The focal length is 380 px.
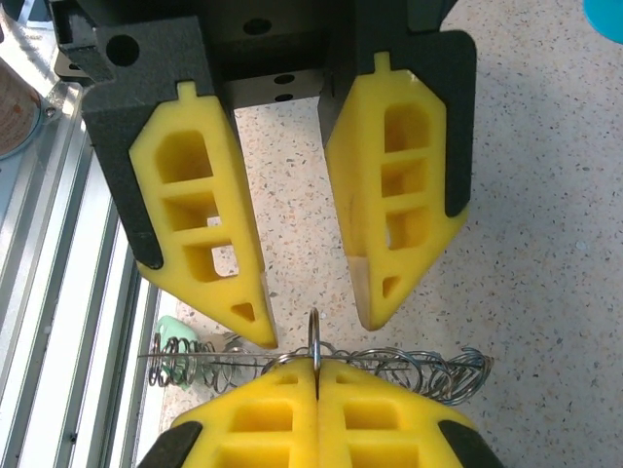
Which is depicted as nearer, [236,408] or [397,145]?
[236,408]

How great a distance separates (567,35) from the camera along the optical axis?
331 mm

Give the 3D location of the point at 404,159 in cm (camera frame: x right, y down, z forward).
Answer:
(2.0, -1.7, 8.5)

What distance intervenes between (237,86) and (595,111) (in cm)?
32.3

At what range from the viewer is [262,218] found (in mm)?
269

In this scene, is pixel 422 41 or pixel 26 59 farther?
pixel 26 59

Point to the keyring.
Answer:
(314,341)

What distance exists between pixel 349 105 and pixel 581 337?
0.255m

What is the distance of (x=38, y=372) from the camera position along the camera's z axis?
0.233m

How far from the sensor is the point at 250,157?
0.284 meters

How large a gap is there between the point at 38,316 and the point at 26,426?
0.065 meters

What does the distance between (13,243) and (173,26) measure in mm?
258

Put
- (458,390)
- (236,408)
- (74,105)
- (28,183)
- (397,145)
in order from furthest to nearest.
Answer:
(74,105) → (28,183) → (458,390) → (397,145) → (236,408)

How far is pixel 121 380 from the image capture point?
236mm

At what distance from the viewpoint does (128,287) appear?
254mm

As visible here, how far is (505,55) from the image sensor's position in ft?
1.058

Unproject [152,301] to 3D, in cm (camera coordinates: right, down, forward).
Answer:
(-10.7, 4.2, 25.2)

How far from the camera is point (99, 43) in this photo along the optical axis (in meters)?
0.073
